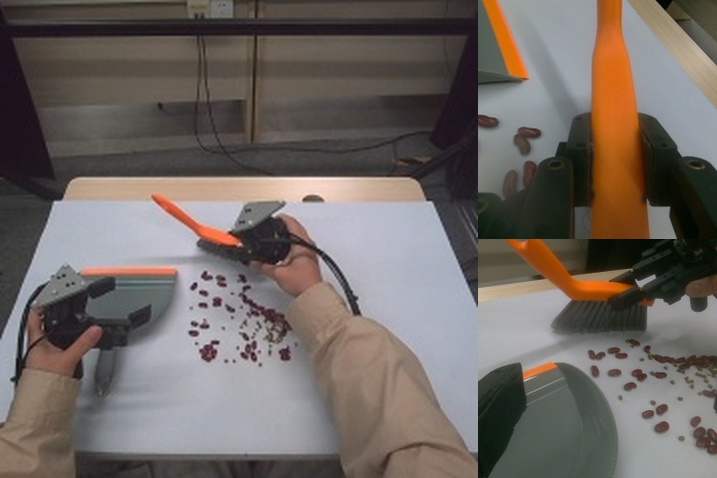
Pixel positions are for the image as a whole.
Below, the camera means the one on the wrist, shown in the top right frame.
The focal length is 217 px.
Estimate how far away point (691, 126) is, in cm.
20.6
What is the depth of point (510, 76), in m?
0.171
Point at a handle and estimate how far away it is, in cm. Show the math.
Pixel: (613, 100)
Edge pixels: (591, 119), (637, 119)
Apparent span = 637 - 591 = 46 px
True span ~ 1.9 cm
Distance = focal length * true span / apparent span = 217 * 1.9 / 46 = 9.0 cm
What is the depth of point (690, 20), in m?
1.783
